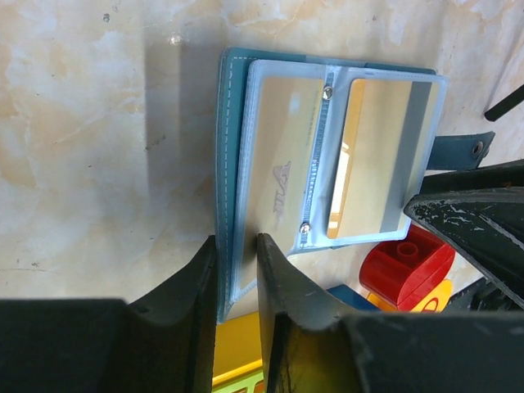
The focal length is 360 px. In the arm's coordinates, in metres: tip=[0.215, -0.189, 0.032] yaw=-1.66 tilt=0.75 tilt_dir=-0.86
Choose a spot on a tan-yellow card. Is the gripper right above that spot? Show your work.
Tan-yellow card: at (291, 94)
Spot straight below the gripper: (239, 242)
Error right in the picture ≈ 0.025 m
Error up in the picture ≈ 0.058 m
Picture right, in the arm's axes = (cos(yaw), sin(yaw)) = (cos(-1.66), sin(-1.66)) = (-0.089, -0.996)
Picture up, in the arm's axes = (-sin(yaw), cos(yaw)) = (0.996, -0.089)
Move = error right · picture right + error up · picture up = 0.025 · (-0.089, -0.996) + 0.058 · (0.996, -0.089) = (0.056, -0.030) m
New position = tip + move = (0.215, -0.189) + (0.056, -0.030) = (0.271, -0.219) m
Distance to move = √(0.056² + (-0.030)²) = 0.064 m
Lined up (within 0.02 m)? 0.064 ≥ 0.02, so no
